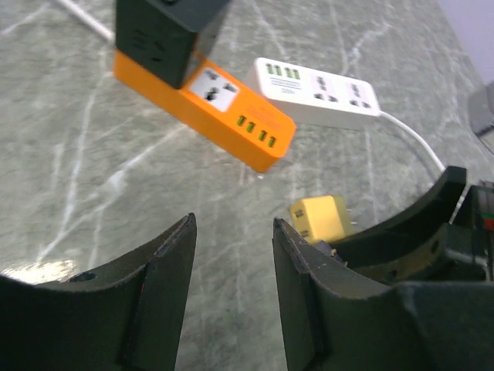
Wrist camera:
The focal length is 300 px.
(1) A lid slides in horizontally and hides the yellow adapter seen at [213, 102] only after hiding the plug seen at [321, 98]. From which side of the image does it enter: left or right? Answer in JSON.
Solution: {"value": "right"}
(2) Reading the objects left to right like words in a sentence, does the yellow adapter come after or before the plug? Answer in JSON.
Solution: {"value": "before"}
